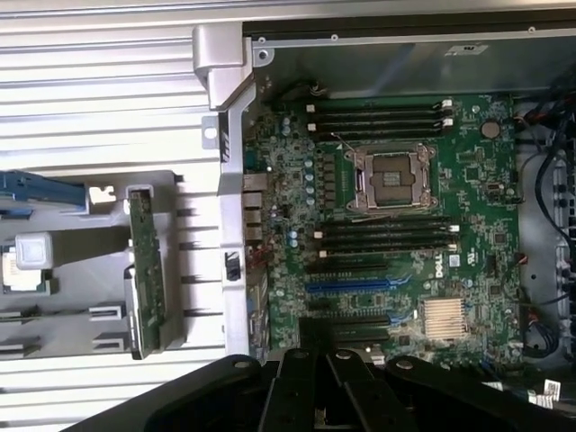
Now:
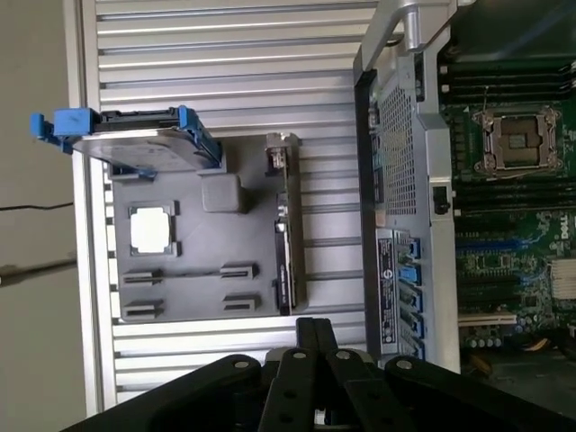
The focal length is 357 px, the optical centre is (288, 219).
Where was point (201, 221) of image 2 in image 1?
hidden
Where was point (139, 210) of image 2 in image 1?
[11, 249]
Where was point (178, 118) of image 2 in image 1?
out of view
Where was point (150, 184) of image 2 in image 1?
[26, 221]
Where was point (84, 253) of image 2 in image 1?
out of view
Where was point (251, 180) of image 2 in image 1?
[126, 217]
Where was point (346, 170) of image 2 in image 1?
hidden
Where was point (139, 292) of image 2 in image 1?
[14, 330]
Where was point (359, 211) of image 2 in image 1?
hidden
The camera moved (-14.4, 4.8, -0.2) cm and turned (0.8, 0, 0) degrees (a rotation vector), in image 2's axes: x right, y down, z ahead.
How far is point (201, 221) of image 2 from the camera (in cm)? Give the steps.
Match in image 1: hidden, so can't triangulate
Estimated depth ≈ 40.8 cm
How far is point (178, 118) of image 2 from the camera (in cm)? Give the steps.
Match in image 1: out of view, so can't triangulate
Estimated depth ≈ 26.0 cm
